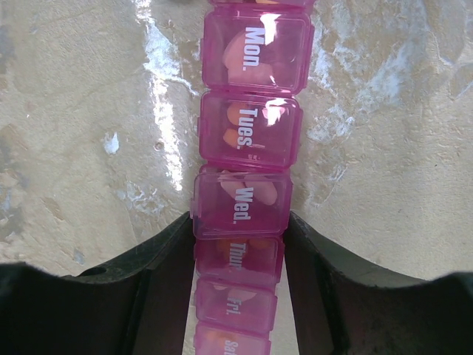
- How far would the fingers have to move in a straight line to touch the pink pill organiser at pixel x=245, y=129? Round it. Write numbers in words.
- five centimetres
